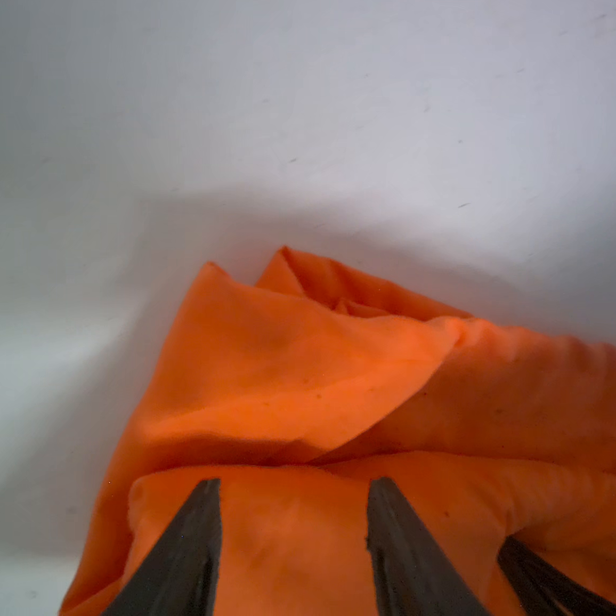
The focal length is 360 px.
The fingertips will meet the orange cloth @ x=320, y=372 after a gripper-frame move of one centimetre right, two centimetres up and three centimetres forward.
